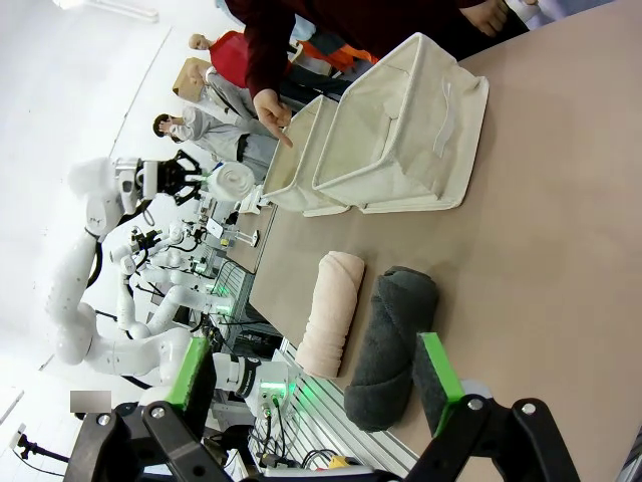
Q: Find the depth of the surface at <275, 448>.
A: Maybe 1.008 metres.
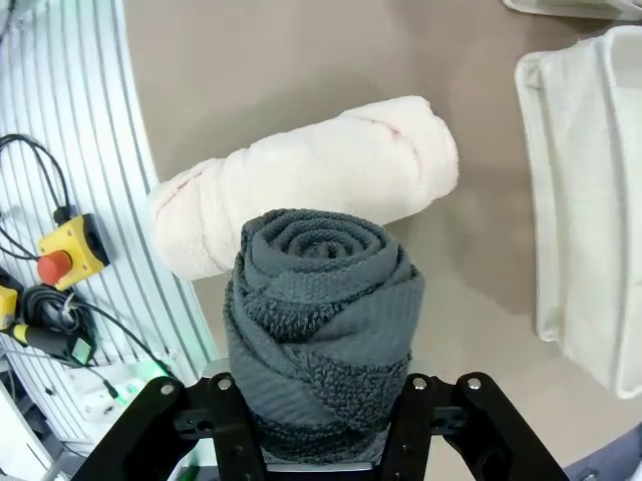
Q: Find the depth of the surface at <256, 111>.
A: Maybe 0.270 metres.
